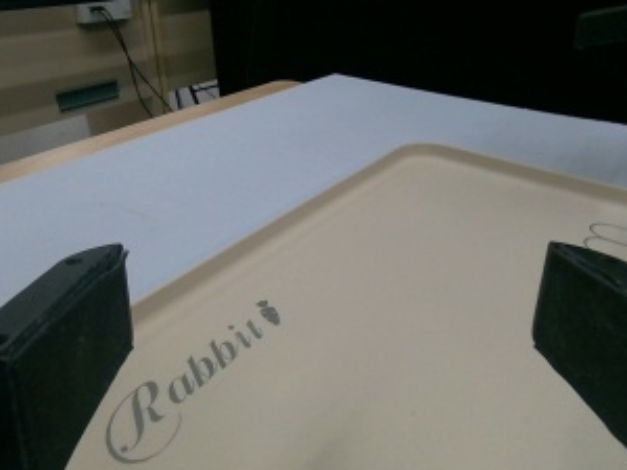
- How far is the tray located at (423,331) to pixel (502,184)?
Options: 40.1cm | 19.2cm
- 19.2cm
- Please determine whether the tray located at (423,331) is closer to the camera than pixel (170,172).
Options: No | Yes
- Yes
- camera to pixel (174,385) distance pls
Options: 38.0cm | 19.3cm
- 19.3cm
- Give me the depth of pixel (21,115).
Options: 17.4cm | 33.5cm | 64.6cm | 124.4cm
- 124.4cm
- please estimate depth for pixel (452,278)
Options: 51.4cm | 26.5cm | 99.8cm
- 26.5cm
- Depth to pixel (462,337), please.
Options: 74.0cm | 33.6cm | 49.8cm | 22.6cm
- 22.6cm
